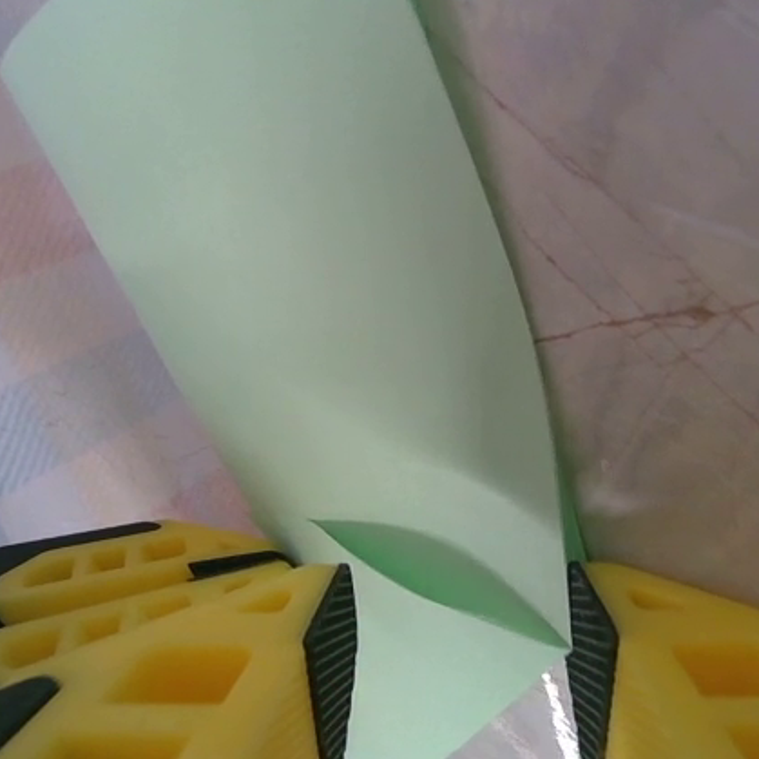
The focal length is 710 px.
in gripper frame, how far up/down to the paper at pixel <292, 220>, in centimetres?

4.1 up

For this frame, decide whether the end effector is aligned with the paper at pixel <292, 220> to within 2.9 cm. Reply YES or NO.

NO.

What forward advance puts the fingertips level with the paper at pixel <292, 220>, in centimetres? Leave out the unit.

3.2

